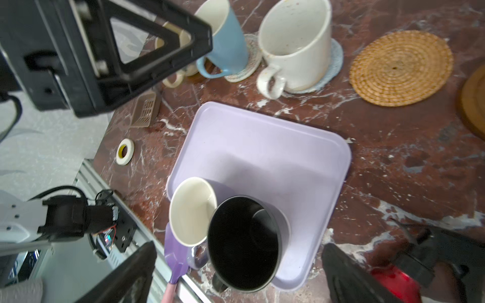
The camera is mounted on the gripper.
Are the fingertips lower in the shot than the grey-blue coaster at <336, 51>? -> Yes.
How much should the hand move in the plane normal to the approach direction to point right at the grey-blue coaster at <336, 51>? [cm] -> 16.9 centimetres to the right, 10.0 centimetres up.
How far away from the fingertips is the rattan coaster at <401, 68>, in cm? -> Roughly 30.9 centimetres.
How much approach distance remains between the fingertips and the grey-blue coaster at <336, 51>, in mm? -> Roughly 259 millimetres.
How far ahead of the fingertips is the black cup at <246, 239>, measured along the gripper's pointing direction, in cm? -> Roughly 11.5 centimetres.
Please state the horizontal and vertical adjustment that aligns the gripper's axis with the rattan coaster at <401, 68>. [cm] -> 22.9 centimetres to the right, 7.8 centimetres up.
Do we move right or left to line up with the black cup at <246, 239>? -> Right.
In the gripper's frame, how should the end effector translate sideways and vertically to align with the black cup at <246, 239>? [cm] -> 1.9 centimetres to the right, 14.0 centimetres down.
